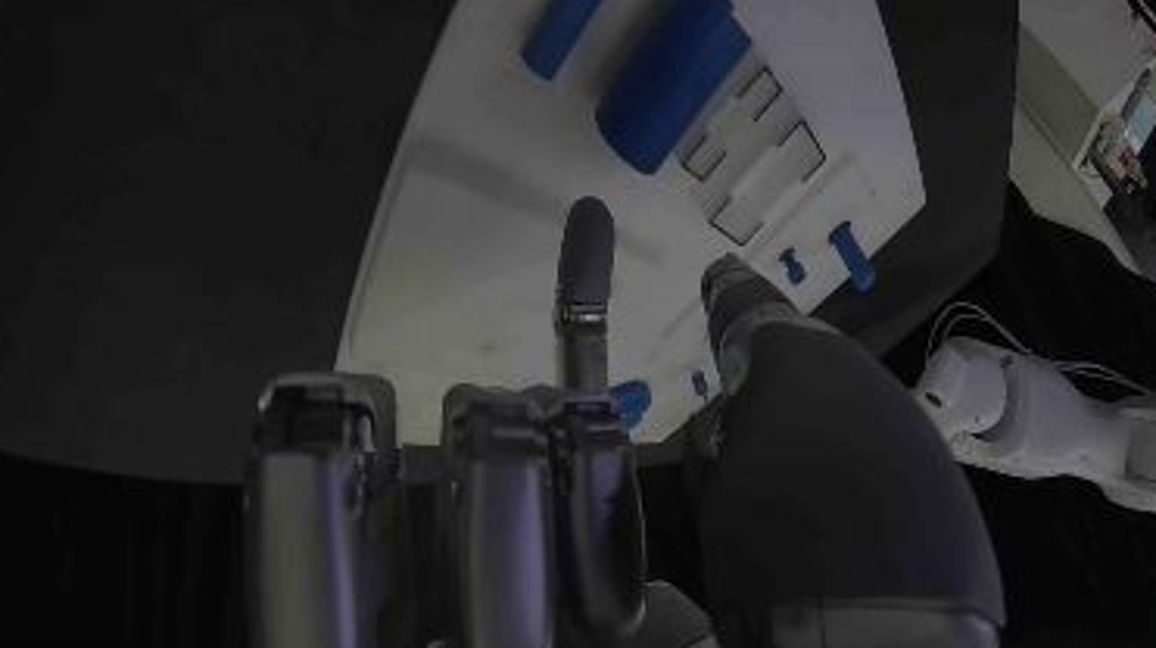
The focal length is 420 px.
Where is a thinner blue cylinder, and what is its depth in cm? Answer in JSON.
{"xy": [696, 48], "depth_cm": 13.0}
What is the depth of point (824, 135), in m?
0.23
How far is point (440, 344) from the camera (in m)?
0.21
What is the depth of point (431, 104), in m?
0.14
